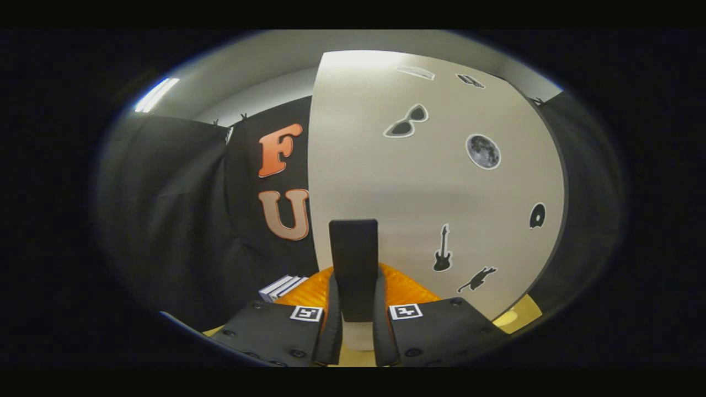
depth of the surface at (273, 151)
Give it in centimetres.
Roughly 101.5 centimeters from the viewpoint.
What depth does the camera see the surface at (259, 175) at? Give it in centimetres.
I'd say 104.3 centimeters.
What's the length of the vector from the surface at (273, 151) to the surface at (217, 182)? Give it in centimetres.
~60.7 centimeters
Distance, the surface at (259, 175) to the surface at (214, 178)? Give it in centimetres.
It comes to 48.3 centimeters.
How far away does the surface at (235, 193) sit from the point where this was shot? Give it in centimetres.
Approximately 110.1 centimeters.
